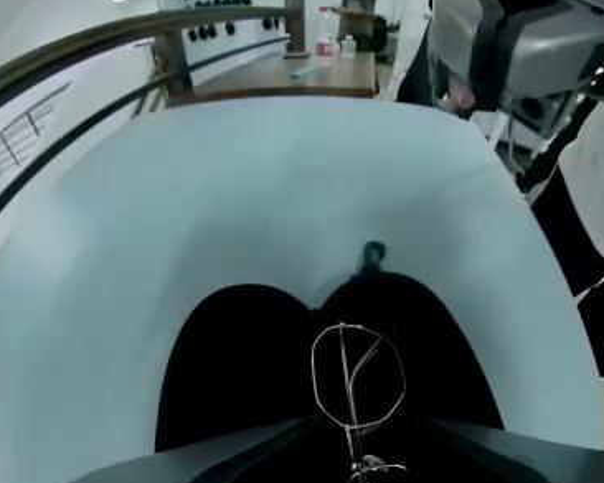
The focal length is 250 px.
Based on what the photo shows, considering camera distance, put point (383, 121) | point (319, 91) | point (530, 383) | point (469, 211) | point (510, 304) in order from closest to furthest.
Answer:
1. point (530, 383)
2. point (510, 304)
3. point (469, 211)
4. point (383, 121)
5. point (319, 91)

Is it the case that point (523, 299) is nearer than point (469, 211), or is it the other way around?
point (523, 299)

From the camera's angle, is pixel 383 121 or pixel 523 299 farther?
pixel 383 121

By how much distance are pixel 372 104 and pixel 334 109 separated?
0.266 ft

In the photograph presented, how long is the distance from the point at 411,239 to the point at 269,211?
16.0cm

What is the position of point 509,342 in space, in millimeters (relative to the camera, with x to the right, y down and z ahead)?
(193, 88, 170)

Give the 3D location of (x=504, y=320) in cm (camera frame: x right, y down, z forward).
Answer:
(19.5, 7.0, 18.4)

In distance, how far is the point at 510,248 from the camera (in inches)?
9.26

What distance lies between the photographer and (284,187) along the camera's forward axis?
316 millimetres

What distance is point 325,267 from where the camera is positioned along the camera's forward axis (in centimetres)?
24.0

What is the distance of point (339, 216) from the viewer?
0.280m

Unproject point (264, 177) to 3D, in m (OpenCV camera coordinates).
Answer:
(-0.048, -0.083, 0.332)

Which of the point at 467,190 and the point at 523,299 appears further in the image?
the point at 467,190

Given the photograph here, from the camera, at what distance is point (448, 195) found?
0.960 ft

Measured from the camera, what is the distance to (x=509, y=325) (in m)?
0.180

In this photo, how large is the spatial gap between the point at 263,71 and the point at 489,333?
102.5 cm

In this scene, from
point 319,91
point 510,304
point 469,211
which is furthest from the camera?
point 319,91

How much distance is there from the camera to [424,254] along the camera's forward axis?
24.0 cm

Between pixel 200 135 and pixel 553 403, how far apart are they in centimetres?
60.9

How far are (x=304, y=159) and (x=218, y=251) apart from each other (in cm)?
17.7

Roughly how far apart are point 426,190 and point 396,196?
4.5 centimetres

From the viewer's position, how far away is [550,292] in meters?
0.192

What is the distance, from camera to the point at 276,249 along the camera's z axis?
10.13 inches
